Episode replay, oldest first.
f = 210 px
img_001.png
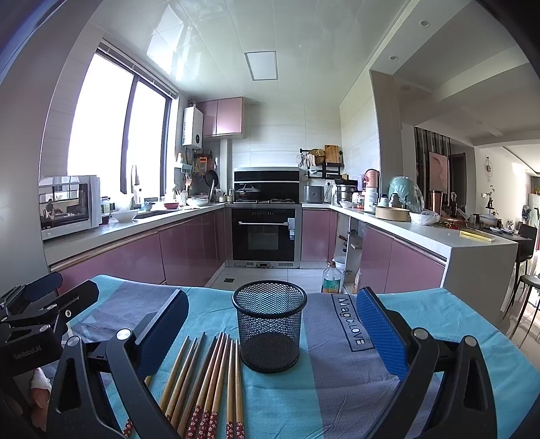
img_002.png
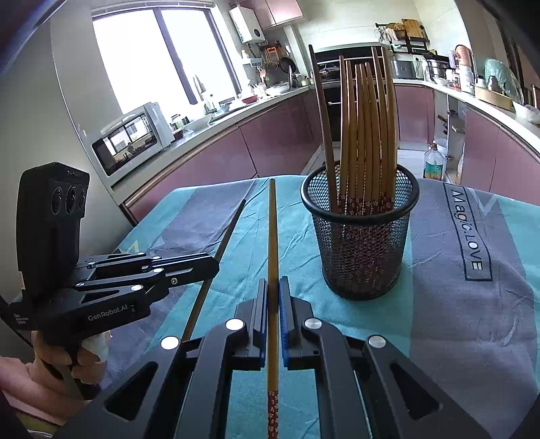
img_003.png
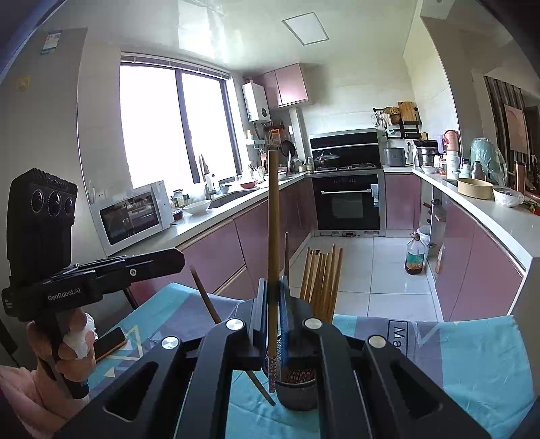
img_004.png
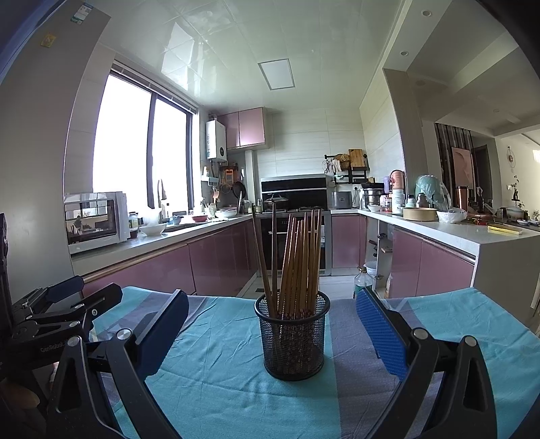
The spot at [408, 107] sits 1.31 m from the camera.
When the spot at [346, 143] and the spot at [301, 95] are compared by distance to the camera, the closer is the spot at [301, 95].
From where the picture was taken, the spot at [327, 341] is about 0.28 m away.
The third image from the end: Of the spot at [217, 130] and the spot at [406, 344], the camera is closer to the spot at [406, 344].
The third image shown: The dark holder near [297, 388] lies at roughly 0.18 m from the camera.
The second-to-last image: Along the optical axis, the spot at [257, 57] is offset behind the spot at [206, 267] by 0.72 m.
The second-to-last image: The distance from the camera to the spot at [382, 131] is 2.10 m.
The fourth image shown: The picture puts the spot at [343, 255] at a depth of 2.33 m.
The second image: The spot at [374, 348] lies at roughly 0.06 m from the camera.
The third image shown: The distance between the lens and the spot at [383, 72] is 1.74 m.
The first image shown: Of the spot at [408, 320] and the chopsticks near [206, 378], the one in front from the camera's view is the chopsticks near [206, 378].
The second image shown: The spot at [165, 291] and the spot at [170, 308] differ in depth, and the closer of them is the spot at [165, 291].
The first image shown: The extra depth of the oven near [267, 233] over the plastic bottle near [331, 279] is 0.69 m.
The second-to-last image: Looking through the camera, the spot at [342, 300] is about 1.41 m away.
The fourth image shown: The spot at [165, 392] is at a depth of 0.17 m.
